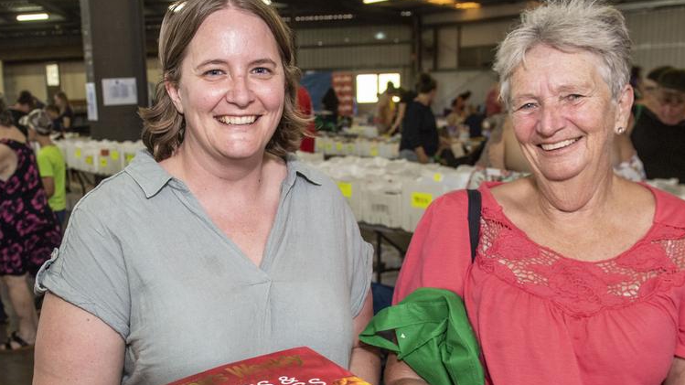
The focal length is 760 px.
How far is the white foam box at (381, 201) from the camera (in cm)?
483.2
